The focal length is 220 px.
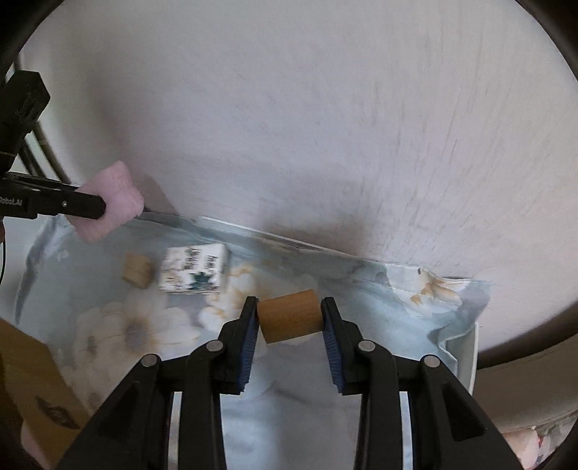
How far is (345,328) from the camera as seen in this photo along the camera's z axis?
0.289 ft

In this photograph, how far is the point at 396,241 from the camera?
14.4cm

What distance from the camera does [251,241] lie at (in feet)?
0.65

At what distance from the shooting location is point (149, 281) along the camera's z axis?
0.662ft

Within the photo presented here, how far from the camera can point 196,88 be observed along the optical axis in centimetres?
9.8

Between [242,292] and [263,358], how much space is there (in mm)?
62

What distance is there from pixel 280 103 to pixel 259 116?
0.02 metres

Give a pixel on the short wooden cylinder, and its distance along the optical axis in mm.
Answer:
(291, 316), 109 mm

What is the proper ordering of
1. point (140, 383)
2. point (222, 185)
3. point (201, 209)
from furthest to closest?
point (201, 209), point (222, 185), point (140, 383)

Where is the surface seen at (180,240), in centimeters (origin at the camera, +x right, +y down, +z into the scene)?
(-12.1, -0.5, 22.7)

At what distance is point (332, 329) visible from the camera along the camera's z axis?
9.0cm

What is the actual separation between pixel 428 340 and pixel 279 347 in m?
0.13

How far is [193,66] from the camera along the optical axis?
86 millimetres

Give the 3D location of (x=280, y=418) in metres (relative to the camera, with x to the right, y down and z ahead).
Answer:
(-0.007, 0.130, 0.131)

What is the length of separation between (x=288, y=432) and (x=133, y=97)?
0.28 metres

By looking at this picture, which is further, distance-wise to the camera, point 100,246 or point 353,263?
point 100,246

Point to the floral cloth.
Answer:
(295, 385)

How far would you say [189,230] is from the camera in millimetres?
226

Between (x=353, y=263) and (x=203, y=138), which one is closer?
(x=203, y=138)
